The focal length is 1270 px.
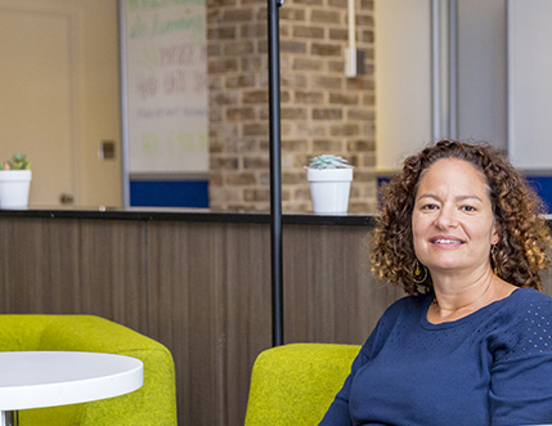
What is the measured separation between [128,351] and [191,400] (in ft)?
3.10

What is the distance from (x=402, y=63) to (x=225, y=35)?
3.96 feet

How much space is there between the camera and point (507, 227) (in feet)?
7.37

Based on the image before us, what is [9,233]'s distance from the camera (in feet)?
14.0

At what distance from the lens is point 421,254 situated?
221 cm

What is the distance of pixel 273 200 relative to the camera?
9.97 ft

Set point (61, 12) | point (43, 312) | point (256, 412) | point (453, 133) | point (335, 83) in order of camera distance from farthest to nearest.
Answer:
1. point (61, 12)
2. point (453, 133)
3. point (335, 83)
4. point (43, 312)
5. point (256, 412)

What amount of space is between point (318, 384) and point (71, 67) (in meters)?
6.65

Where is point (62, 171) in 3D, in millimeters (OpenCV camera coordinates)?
(-1451, -278, 8762)

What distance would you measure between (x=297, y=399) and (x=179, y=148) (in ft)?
13.2

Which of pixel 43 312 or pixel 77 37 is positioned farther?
pixel 77 37

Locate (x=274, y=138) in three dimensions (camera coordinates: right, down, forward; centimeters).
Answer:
(0, -18, 304)

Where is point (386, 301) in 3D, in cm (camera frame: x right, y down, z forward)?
(27, 21, 305)

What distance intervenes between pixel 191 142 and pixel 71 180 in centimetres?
262

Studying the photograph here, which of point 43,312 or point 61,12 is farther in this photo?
point 61,12

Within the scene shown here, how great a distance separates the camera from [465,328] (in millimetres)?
2118

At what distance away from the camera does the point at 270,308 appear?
3389mm

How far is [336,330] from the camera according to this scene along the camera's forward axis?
126 inches

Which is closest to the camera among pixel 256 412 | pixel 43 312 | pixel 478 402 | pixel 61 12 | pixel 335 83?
pixel 478 402

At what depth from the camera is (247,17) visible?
5.46 m

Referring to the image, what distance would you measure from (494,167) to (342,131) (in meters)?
3.29

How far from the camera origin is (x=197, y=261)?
12.0ft

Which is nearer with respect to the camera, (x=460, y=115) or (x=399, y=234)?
(x=399, y=234)
